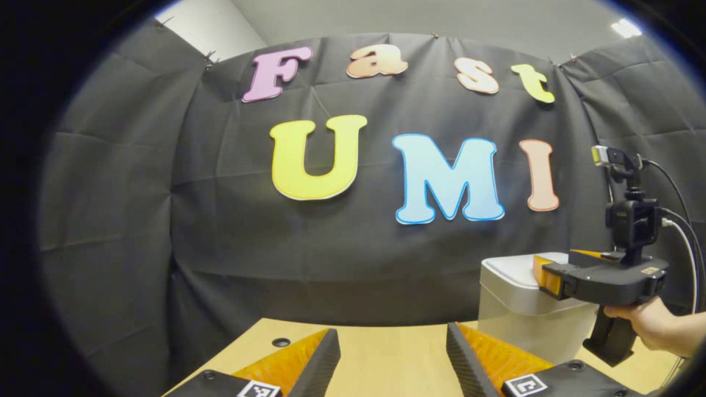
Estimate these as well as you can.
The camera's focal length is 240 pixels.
Q1. which of the point at 210,150 and the point at 372,261 does the camera see from farther away
A1. Looks like the point at 210,150.

Q2. which of the point at 413,370 and the point at 365,304 does the camera see from farther away
A2. Looks like the point at 365,304.

Q3. What's the camera's distance to the point at 550,146?
A3. Depth: 75.4cm.

Q4. I need the actual distance from the point at 281,231 to the point at 365,304, not the on-screen one.
A4. Close to 41.3cm.

Q5. Give the depth of the point at 281,231 relative to the camera.
A5. 80.8cm, roughly.

Q6. Find the distance between the point at 200,346 and the camera.
A6. That's 80.9cm.

